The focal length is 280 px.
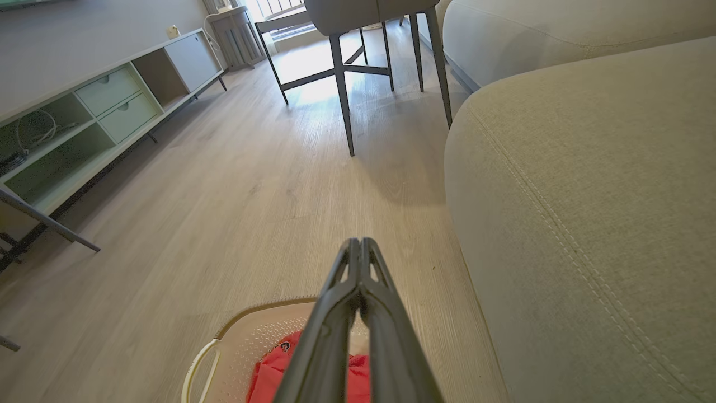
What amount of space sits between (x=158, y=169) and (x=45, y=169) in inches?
21.44

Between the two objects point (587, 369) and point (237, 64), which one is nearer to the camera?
point (587, 369)

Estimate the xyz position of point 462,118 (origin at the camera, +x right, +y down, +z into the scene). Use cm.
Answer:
(17.6, -13.7, 46.1)

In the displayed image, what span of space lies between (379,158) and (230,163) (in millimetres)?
795

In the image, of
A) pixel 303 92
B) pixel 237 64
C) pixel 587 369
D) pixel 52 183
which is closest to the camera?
pixel 587 369

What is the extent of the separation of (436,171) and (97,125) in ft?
5.675

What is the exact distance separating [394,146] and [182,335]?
2.942ft

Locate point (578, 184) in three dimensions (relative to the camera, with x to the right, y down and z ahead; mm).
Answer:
(203, -15, 249)

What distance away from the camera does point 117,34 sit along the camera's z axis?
2.066 m

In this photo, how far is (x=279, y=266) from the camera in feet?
2.490

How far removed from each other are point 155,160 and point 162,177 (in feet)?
1.178

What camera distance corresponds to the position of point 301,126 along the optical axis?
1.491 meters

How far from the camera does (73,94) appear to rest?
1.290m

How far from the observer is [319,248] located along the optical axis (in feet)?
2.524

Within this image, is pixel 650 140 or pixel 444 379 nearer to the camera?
pixel 650 140

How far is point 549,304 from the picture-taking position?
247 millimetres

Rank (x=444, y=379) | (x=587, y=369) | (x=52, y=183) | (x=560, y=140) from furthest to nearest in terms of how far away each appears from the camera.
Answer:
(x=52, y=183) > (x=444, y=379) > (x=560, y=140) > (x=587, y=369)

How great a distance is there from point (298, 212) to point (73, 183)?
119.6 cm

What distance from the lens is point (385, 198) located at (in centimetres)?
86.1

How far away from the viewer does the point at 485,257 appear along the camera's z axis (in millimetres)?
385

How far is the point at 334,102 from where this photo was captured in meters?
1.657

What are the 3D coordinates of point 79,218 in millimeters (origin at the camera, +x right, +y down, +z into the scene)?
(-1432, 90, 1382)

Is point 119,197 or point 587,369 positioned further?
point 119,197
